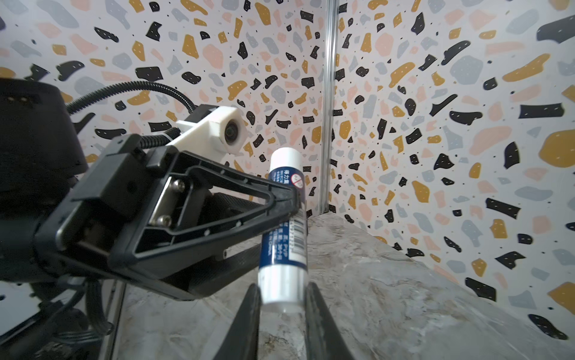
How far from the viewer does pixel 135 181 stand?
0.342 feet

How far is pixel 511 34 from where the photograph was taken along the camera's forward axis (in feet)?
1.28

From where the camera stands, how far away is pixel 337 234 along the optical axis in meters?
0.71

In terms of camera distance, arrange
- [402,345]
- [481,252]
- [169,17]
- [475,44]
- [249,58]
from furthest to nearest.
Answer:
1. [249,58]
2. [169,17]
3. [481,252]
4. [475,44]
5. [402,345]

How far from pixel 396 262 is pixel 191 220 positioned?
2.047 ft

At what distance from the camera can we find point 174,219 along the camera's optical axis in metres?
0.11

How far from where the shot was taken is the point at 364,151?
71.1 centimetres

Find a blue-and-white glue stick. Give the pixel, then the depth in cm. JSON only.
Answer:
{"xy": [285, 226], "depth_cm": 10.4}

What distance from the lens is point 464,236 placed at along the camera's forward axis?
0.50 metres

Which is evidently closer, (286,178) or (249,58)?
(286,178)

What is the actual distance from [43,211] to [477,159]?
68.1cm

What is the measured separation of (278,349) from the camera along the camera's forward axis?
364 mm

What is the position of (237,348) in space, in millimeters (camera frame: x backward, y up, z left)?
(-60, -48, 13)

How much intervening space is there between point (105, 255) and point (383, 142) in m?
0.70

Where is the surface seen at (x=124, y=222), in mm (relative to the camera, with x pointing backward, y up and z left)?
(-100, -20, 78)

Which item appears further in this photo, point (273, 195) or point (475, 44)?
point (475, 44)

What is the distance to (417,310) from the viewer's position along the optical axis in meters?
0.43

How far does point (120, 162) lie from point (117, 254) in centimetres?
4.1
